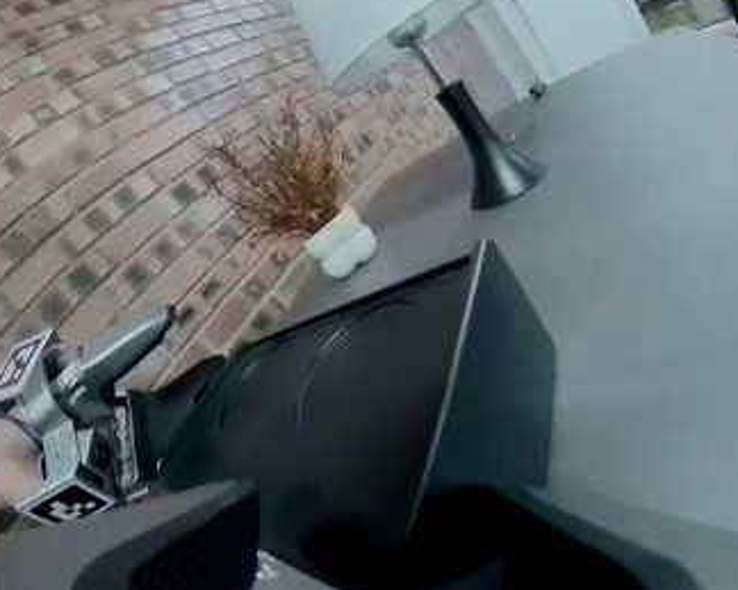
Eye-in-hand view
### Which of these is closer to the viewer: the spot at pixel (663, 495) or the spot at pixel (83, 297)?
The spot at pixel (663, 495).

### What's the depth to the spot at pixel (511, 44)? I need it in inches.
Roughly 101.7 inches.

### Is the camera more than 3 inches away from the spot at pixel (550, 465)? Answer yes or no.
Yes.

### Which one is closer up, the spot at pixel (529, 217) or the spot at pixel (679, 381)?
The spot at pixel (679, 381).

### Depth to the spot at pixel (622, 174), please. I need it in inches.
Roughly 10.1 inches.

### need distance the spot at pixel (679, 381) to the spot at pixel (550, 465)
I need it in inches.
Roughly 2.8 inches.

